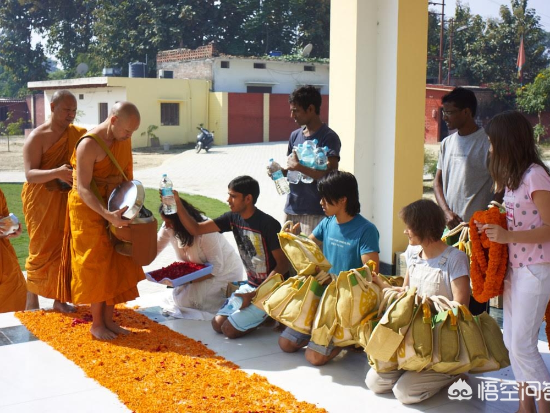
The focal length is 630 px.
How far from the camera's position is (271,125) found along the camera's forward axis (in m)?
32.3

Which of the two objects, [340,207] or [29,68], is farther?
[29,68]

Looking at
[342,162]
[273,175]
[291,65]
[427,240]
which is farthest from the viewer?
[291,65]

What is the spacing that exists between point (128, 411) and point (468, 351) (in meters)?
1.88

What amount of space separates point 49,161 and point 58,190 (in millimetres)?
255

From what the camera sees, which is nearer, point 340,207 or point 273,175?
point 340,207

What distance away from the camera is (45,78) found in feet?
157

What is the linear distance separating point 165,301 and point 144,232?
120 cm

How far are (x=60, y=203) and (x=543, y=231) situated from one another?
12.5 ft

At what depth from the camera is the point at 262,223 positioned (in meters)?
4.75

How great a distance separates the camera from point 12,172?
890 inches

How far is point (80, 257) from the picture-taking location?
4.58 metres

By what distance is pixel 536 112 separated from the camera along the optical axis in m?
26.7

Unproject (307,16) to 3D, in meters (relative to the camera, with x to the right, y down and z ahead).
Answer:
(2.14, -12.62, 42.11)

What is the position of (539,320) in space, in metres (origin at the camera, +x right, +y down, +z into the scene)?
(1.31, 0.56, 3.16)

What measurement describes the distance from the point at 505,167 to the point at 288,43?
41.9m

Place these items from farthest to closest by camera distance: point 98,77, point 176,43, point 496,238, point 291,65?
point 176,43
point 291,65
point 98,77
point 496,238

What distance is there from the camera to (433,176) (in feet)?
57.3

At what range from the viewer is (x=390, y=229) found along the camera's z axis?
583cm

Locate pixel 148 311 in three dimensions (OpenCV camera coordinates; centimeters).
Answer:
(-110, 91, 550)

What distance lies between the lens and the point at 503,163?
126 inches

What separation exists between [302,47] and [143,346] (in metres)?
39.5

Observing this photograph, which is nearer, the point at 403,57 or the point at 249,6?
the point at 403,57
